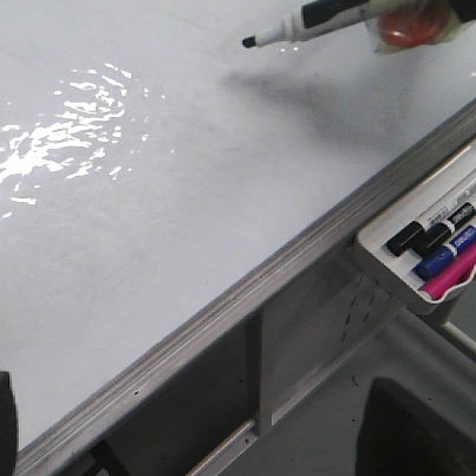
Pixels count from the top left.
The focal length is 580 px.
- how far do the fingers have to go forward to get to the marker @ (x=314, y=18)
Answer in cm. Number only.
= 16.6
- In end-effector terms, how much left/right and up/down until the tool tip points at the board @ (x=46, y=168) (cm)? Number only. Positive means right and down.
= [-6.0, -1.6]
- Could you work out how far sideways the hand has to go to line up with the marker @ (x=314, y=18) (cm)? Number only. Use signs: + is right.
= 5.5
- How much does the wrist need to advance for the fingertips to be even with the board @ (x=46, y=168) (cm)? Number only.
= 15.4
